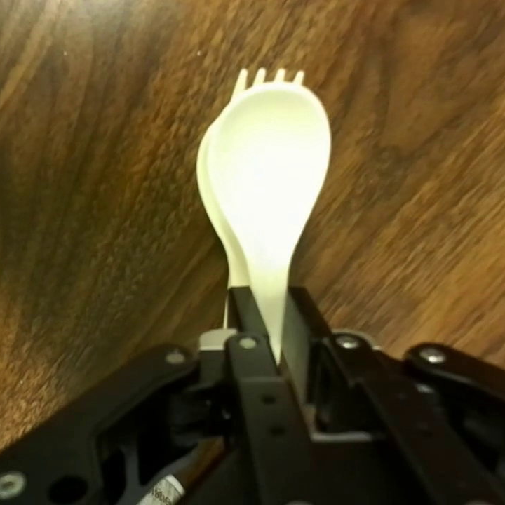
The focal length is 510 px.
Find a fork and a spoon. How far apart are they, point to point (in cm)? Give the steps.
Fork: at (243, 83), depth ~ 17.0 cm
Spoon: at (270, 161), depth ~ 16.1 cm
Difference in the image plane ~ 2.9 cm
Depth difference = 17.0 - 16.1 = 0.9 cm
Straight-line distance = sqrt(difference in the image plane**2 + depth difference**2) = sqrt(2.9**2 + 0.9**2) = 3.0 cm
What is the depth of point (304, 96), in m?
0.154
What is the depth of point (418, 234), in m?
0.207
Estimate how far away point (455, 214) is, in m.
0.205
